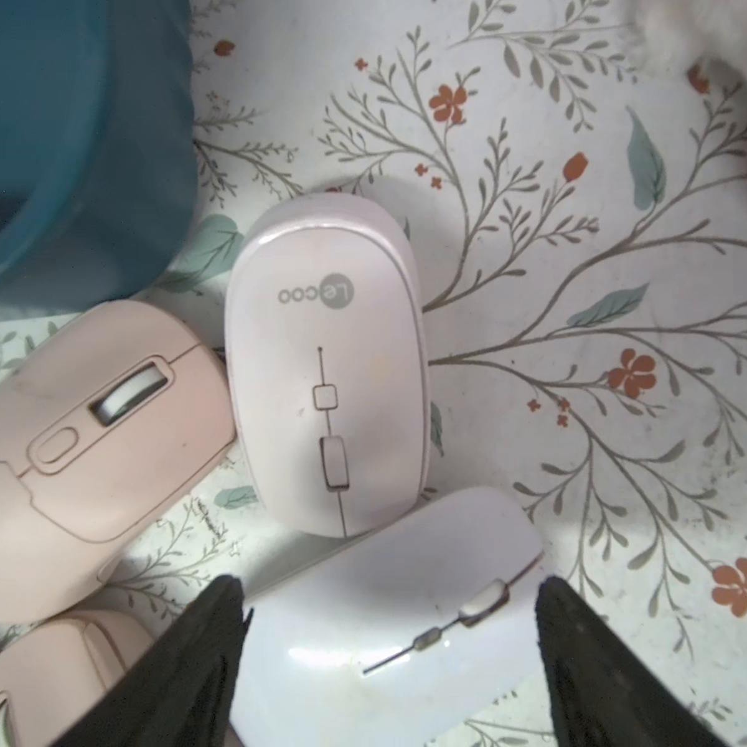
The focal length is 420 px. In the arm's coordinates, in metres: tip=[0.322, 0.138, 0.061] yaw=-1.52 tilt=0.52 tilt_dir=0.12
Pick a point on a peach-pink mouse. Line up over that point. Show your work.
Peach-pink mouse: pixel (76, 454)
Going straight down, the gripper lands at: (394, 565)
Error right in the image ≈ -0.085 m
Error up in the image ≈ 0.028 m
Image right, in the arm's axes = (cos(yaw), sin(yaw)) = (cos(-1.52), sin(-1.52)) = (0.051, -0.999)
Image up, in the arm's axes = (-sin(yaw), cos(yaw)) = (0.999, 0.051)
Move = error right * image right + error up * image up = -0.085 * (0.051, -0.999) + 0.028 * (0.999, 0.051) = (0.024, 0.086) m
New position = tip + move = (0.322, 0.138) + (0.024, 0.086) = (0.346, 0.224) m
Length of the move = sqrt(0.024^2 + 0.086^2) = 0.089 m
Already lined up (within 0.02 m)? 0.089 >= 0.02, so no
